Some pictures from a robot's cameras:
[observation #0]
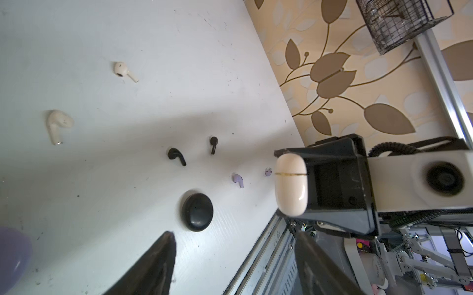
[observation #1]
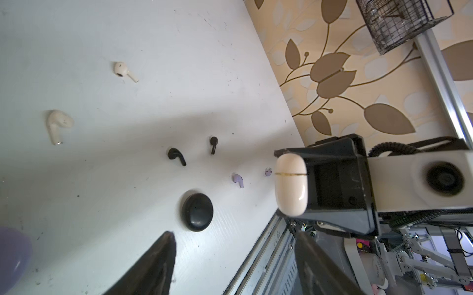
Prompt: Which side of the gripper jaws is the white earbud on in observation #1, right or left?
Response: left

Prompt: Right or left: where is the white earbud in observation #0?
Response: left

